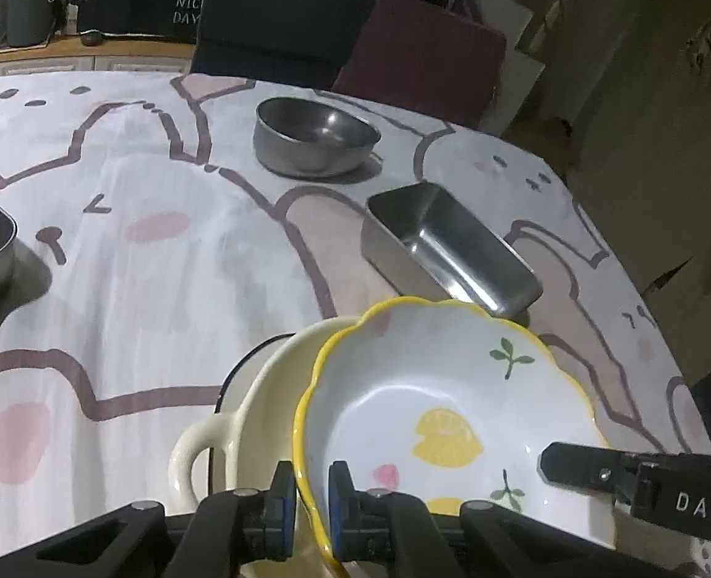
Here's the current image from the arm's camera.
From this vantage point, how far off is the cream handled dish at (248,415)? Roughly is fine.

about 17 centimeters

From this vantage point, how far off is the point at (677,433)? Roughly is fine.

about 39 centimeters

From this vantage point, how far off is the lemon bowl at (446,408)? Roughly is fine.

about 20 centimeters

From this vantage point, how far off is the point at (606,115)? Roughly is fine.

about 252 centimeters

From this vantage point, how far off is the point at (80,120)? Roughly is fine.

about 37 centimeters

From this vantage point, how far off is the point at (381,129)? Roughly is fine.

about 53 centimeters

